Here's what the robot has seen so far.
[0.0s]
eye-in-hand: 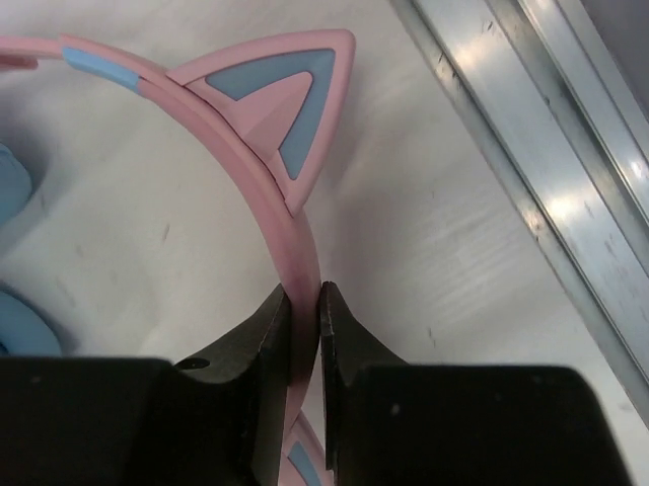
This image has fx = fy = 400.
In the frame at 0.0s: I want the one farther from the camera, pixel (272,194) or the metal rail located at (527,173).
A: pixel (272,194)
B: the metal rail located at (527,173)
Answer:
B
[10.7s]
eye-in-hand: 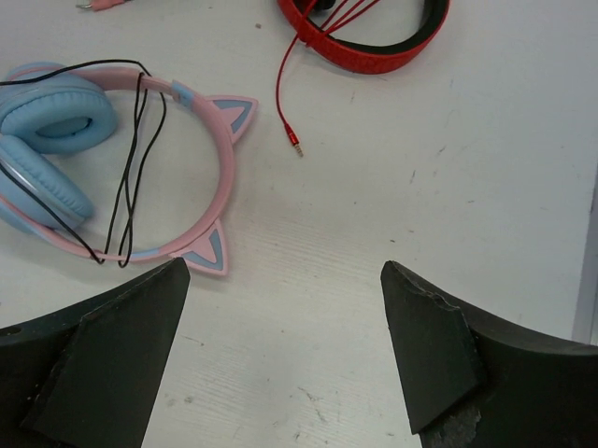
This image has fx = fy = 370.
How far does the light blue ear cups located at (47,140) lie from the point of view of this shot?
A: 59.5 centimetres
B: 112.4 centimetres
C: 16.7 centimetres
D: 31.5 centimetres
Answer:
D
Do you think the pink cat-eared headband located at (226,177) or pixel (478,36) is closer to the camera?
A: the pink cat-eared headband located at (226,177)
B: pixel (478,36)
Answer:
A
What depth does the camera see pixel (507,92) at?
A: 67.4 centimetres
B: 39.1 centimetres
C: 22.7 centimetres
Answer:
B
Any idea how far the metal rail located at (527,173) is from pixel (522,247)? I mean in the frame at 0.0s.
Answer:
2.8 centimetres.
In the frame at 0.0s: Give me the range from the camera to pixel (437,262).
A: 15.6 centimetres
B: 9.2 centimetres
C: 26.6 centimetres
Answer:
A
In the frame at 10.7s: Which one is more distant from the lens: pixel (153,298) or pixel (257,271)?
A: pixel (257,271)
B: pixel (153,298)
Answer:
A
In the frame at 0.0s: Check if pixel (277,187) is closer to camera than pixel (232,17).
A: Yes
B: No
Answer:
A
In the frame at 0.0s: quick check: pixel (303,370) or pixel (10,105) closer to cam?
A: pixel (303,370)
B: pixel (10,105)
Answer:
A
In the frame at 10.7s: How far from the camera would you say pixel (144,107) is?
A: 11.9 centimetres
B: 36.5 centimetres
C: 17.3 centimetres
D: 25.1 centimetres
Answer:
B
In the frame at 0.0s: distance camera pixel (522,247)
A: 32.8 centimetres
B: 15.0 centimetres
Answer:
B
